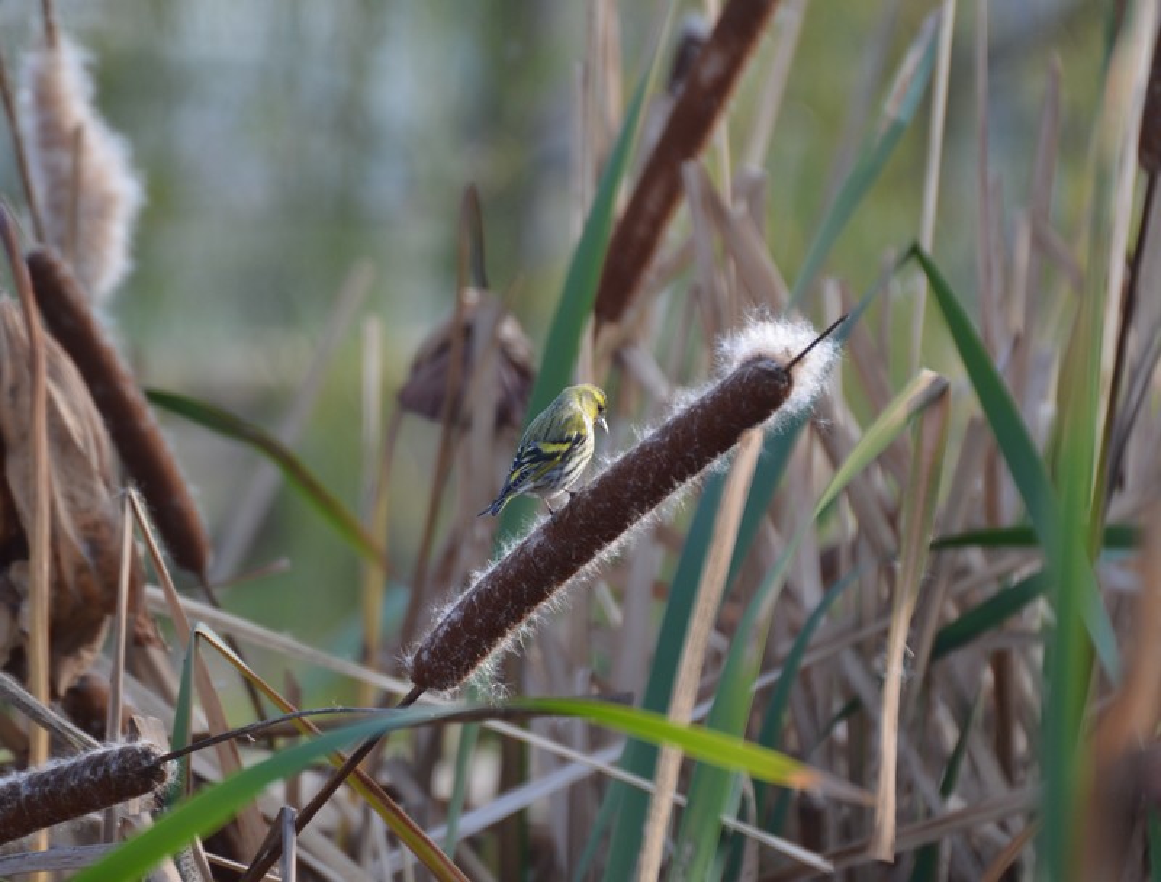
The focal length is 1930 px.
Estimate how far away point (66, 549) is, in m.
1.502
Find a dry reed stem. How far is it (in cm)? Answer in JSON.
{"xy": [906, 607], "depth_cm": 126.7}
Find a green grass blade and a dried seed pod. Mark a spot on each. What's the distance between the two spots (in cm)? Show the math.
Green grass blade: at (581, 285), depth ≈ 141.3 cm
Dried seed pod: at (607, 514), depth ≈ 107.0 cm
Difference across the image ≈ 15.6 cm
Depth difference = 141.3 - 107.0 = 34.3 cm
Distance = sqrt(difference across the image^2 + depth difference^2) = sqrt(15.6^2 + 34.3^2) = 37.7 cm
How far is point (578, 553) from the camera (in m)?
1.076
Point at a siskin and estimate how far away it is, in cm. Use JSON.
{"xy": [555, 447], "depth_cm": 119.8}
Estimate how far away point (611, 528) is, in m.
1.070
